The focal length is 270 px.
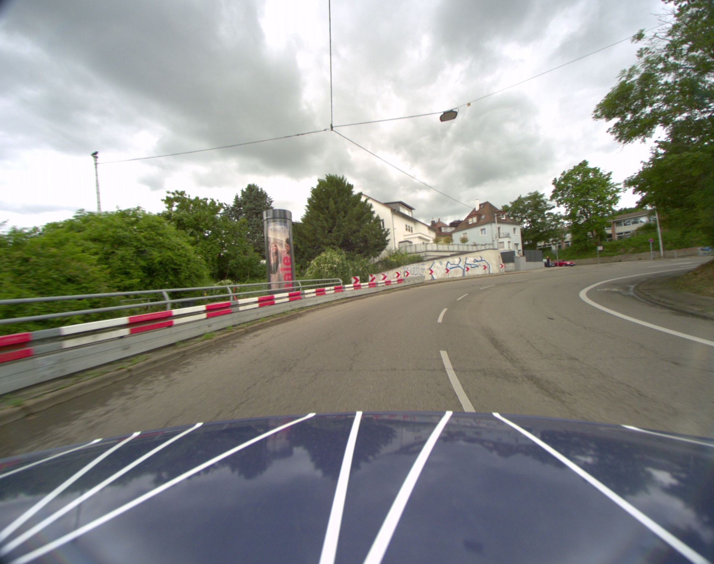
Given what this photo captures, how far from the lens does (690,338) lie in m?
6.36

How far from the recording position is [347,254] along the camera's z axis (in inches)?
1077

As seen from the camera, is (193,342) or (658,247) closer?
(193,342)

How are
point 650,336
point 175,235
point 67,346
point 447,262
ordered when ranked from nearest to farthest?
1. point 67,346
2. point 650,336
3. point 175,235
4. point 447,262

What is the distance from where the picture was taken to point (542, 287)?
18739 mm

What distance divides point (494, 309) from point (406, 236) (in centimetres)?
2682

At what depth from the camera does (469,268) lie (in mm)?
28943

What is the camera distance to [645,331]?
23.3 feet

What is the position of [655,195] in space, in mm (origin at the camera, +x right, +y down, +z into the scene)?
(17376, -5025, 15242)

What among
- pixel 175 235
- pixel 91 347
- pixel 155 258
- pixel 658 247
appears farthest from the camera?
pixel 658 247

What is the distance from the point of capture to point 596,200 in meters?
46.8

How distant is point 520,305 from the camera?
12.3m

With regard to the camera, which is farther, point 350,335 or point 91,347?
point 350,335

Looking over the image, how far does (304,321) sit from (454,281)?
67.2 feet

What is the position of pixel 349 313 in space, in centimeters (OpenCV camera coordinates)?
(-29, 131, 1118)

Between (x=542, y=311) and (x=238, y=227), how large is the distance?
35.9 meters

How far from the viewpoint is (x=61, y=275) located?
7.21 meters

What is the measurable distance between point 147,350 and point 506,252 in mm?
46193

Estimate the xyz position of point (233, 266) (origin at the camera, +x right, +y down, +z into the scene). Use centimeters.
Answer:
(-1538, -194, 3333)

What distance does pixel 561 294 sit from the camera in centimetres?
1515

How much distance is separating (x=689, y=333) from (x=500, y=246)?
33224 mm

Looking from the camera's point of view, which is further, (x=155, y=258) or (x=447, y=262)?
(x=447, y=262)

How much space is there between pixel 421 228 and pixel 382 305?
30.4m
